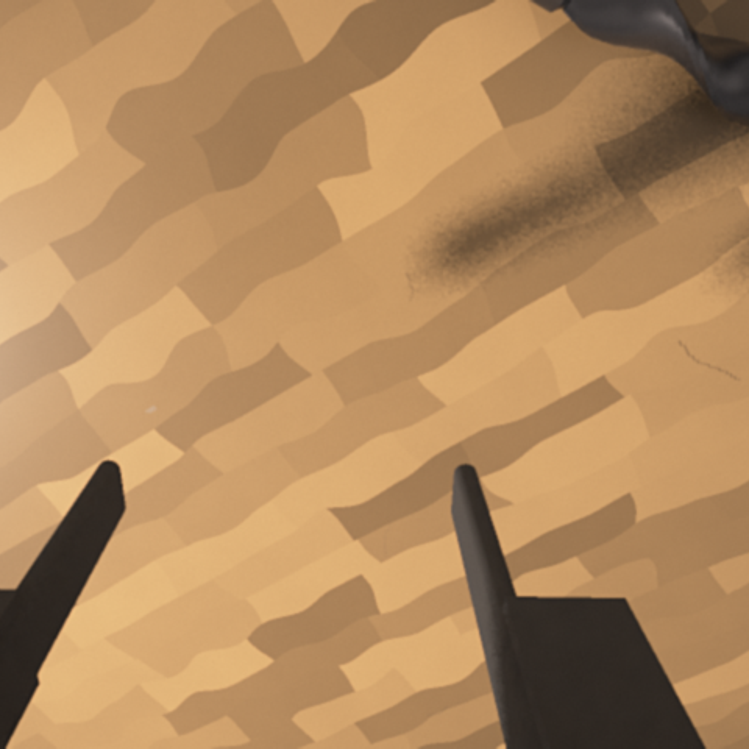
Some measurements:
- Which way should I jog the tool to line it up with the spot at column 718, row 127, left or right?
[A] left [B] right
- [B]
- In a straight line, how far is the spot at column 453, row 81 from the fingertips?
[A] 14.1cm [B] 8.0cm [C] 4.5cm [D] 24.8cm
- [B]
- How far do I shift left or right to line up with the spot at column 738, row 604?
[A] 11.2cm left [B] 11.2cm right
- [B]
